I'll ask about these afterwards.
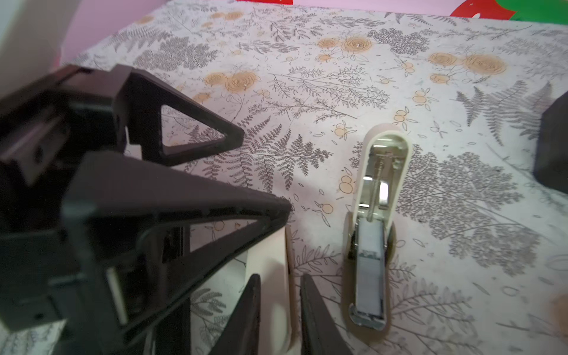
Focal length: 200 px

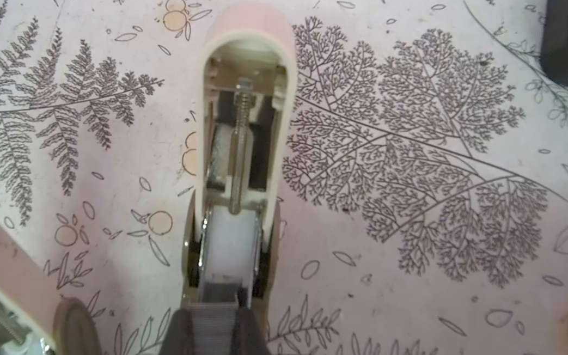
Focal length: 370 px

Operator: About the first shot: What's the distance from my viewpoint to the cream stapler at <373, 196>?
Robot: I'd estimate 0.122 metres.
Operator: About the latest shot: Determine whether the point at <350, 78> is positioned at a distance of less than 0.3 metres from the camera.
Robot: yes
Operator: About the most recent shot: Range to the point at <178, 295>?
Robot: I'd estimate 0.125 metres.
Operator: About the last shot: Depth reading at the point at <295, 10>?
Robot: Approximately 0.154 metres.
